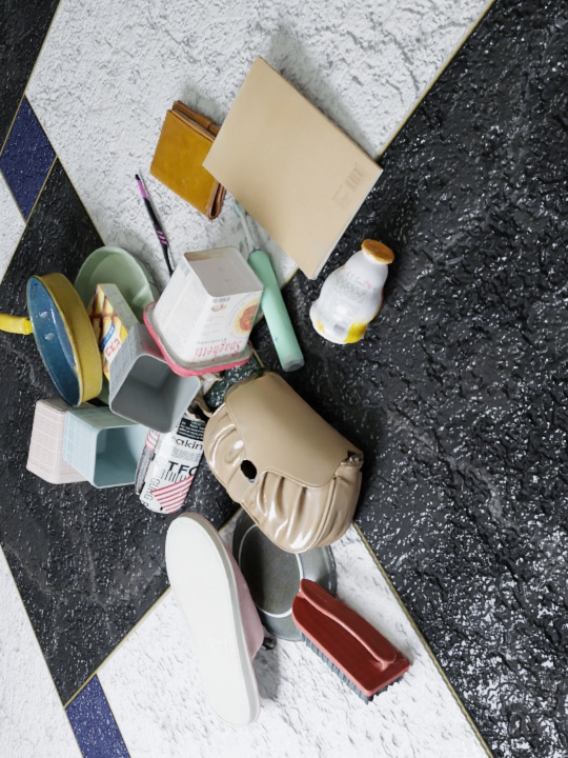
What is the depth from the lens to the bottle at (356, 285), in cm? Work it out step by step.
Edge pixels: (380, 242), (328, 341)
Physical size across the line of sight: about 11.5 cm
Apparent size = sqrt((380 - 328)^2 + (341 - 242)^2) = 112 px
Focal length: about 970 px
Distance = focal length * physical size / apparent size = 970 * 11.5 / 112 = 99.6 cm
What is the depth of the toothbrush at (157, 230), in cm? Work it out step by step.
Edge pixels: (138, 174), (173, 271)
Physical size across the line of sight: about 13.9 cm
Apparent size = sqrt((173 - 138)^2 + (271 - 174)^2) = 103 px
Distance = focal length * physical size / apparent size = 970 * 13.9 / 103 = 130.9 cm
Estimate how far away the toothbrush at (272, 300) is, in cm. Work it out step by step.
Edge pixels: (255, 245), (293, 372)
Physical size across the line of sight: about 15.5 cm
Apparent size = sqrt((293 - 255)^2 + (372 - 245)^2) = 133 px
Distance = focal length * physical size / apparent size = 970 * 15.5 / 133 = 113.0 cm
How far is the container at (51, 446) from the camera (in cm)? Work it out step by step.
Edge pixels: (40, 400), (58, 484)
Physical size across the line of sight: about 13.2 cm
Apparent size = sqrt((58 - 40)^2 + (484 - 400)^2) = 86 px
Distance = focal length * physical size / apparent size = 970 * 13.2 / 86 = 148.9 cm
